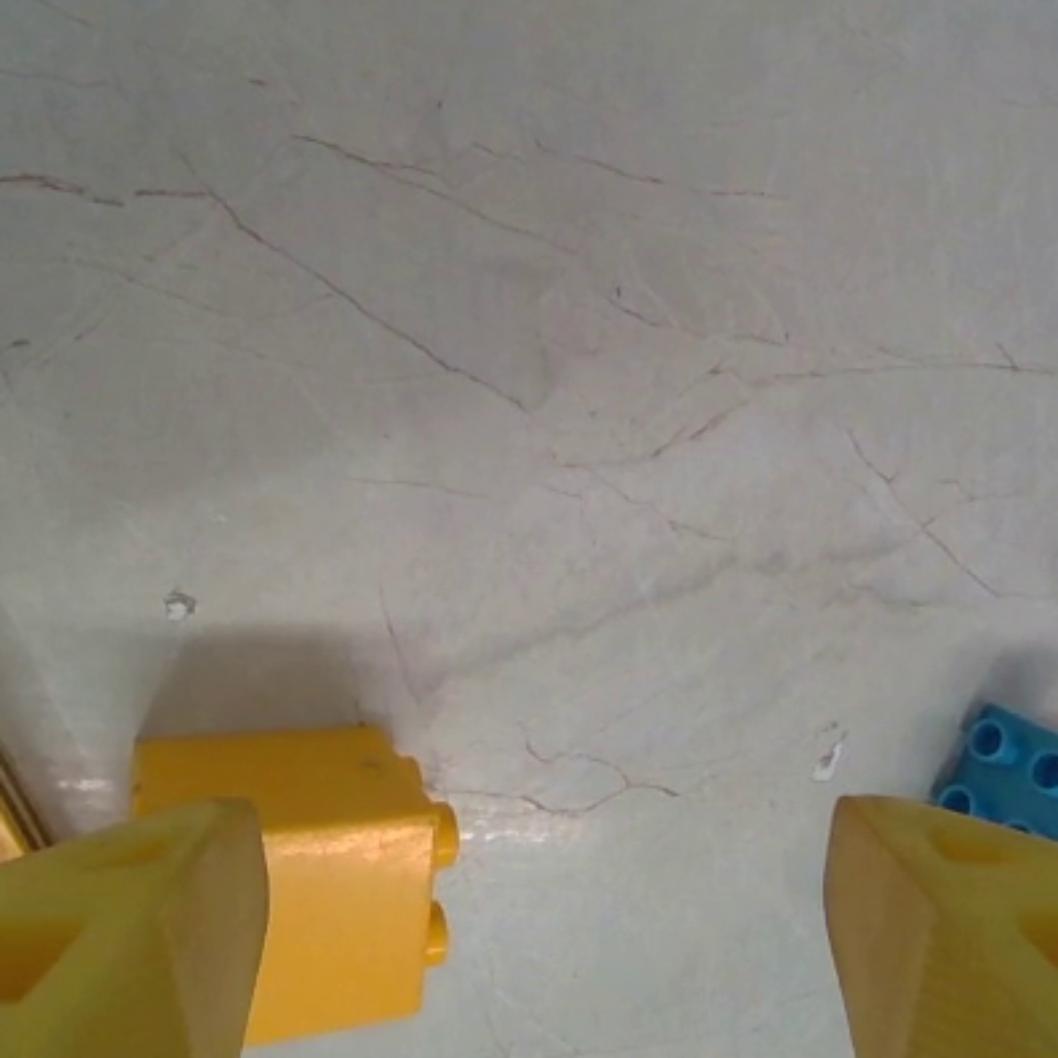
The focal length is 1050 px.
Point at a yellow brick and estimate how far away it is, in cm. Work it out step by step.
Position in the image: (305, 869)
Endpoints: (290, 730), (307, 1034)
Size in pixels = √((307 - 290)² + (1034 - 730)²) = 304 px
True size ≈ 4.3 cm
Depth = focal length × true size / size in pixels = 1050 × 4.3 / 304 = 14.9 cm
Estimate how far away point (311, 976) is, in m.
0.142
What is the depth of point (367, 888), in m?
0.143
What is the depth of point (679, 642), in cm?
19.8
